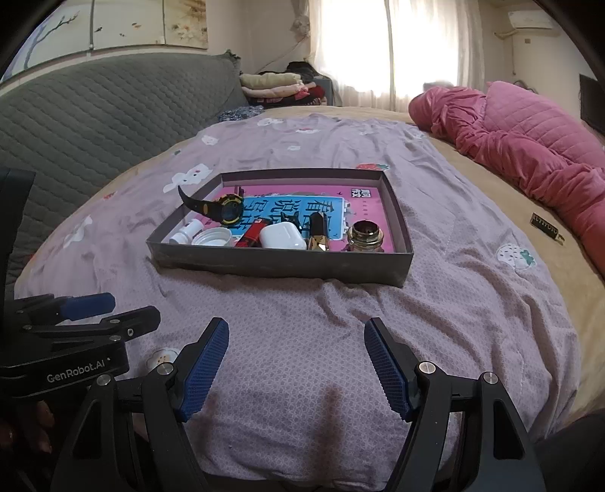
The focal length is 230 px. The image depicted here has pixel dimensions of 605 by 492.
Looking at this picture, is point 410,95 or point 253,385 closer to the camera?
point 253,385

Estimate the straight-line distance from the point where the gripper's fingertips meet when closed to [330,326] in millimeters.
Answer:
74

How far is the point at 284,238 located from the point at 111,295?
0.609ft

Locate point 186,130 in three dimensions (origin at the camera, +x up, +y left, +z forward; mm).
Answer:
(690, 595, 1007)

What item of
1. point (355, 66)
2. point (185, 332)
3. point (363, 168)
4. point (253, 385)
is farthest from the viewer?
point (355, 66)

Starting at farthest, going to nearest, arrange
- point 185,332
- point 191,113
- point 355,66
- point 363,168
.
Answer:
point 355,66 → point 191,113 → point 363,168 → point 185,332

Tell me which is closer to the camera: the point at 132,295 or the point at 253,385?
the point at 253,385

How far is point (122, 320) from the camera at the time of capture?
11.7 cm

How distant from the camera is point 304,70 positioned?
1.99m

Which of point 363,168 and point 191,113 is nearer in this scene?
point 363,168

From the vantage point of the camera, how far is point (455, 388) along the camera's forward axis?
0.06 m

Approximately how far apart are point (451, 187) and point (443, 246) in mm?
213

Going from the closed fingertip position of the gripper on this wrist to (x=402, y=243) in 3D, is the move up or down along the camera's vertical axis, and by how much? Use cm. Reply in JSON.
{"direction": "up", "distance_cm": 5.4}

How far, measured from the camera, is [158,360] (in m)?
0.16

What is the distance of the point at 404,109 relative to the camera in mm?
2151

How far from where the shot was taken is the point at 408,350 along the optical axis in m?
0.08

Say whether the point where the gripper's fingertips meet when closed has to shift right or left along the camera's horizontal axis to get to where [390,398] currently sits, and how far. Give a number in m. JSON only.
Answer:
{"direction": "right", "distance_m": 0.035}

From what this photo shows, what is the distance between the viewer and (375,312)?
0.20 m

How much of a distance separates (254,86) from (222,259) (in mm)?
1980

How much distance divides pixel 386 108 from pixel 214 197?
274.6 cm

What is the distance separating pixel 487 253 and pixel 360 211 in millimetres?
191

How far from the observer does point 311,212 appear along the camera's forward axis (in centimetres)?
32.1

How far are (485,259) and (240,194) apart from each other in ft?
1.20

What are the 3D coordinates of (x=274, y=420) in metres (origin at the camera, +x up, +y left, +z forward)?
(-0.112, 0.017, 0.134)

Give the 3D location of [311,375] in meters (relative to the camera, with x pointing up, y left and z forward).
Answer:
(-0.085, -0.010, 0.157)

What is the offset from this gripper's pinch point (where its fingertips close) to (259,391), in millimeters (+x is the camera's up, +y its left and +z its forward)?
(-58, 29, 18)

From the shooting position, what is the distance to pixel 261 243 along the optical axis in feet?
0.83
